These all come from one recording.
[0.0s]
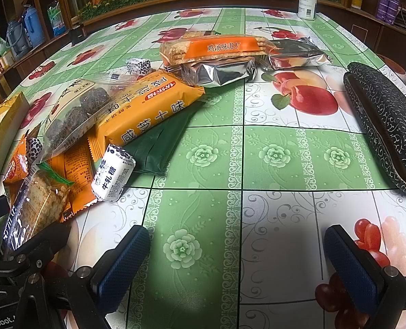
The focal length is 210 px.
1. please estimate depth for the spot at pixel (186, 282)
9.9cm.
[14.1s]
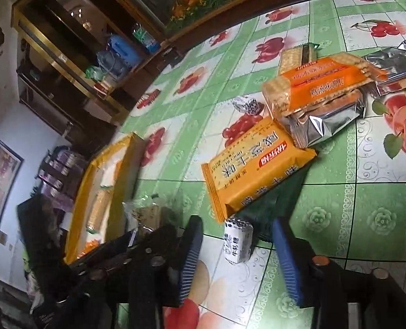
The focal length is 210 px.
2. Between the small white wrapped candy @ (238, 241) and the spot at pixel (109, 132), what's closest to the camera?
The small white wrapped candy @ (238, 241).
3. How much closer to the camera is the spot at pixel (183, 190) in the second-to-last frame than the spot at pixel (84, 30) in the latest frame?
156.7cm.
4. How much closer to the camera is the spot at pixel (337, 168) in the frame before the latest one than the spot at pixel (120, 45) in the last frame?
132.2cm.
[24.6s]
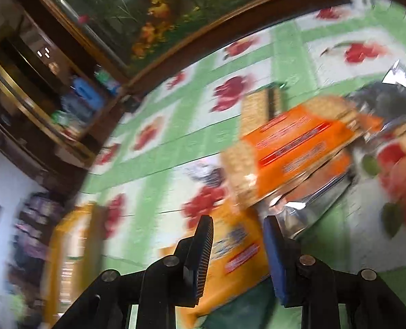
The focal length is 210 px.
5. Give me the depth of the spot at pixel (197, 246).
9.0cm.
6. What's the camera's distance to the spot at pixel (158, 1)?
90.3cm.
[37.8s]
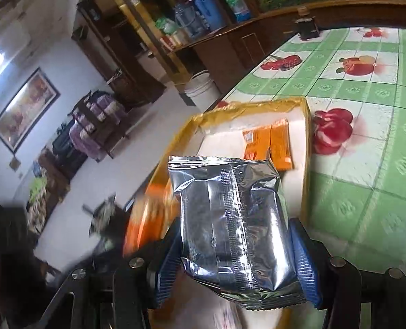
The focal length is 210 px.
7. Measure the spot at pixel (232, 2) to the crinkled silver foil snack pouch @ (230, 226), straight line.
156.1cm.
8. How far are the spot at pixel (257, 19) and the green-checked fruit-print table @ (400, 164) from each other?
137.1cm.
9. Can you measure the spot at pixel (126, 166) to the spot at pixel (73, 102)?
275.0cm.
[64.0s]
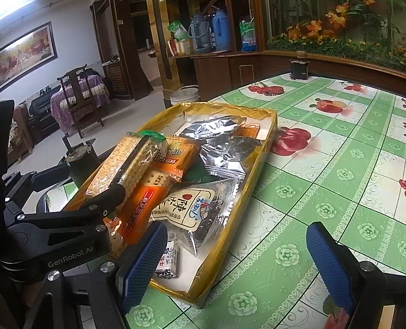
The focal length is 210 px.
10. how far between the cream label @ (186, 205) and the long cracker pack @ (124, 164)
7.8cm.
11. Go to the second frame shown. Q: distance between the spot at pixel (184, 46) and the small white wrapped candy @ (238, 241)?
149.5cm.
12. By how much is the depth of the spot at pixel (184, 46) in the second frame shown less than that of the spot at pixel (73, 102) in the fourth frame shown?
247.5cm.
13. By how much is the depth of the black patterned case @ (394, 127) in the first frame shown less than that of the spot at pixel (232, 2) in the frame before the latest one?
103.7cm.
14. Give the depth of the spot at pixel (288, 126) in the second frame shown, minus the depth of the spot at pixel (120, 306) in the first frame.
7.4cm.
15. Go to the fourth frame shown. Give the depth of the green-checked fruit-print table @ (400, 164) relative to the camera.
13.8cm.
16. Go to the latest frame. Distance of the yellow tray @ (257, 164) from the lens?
21.0cm.
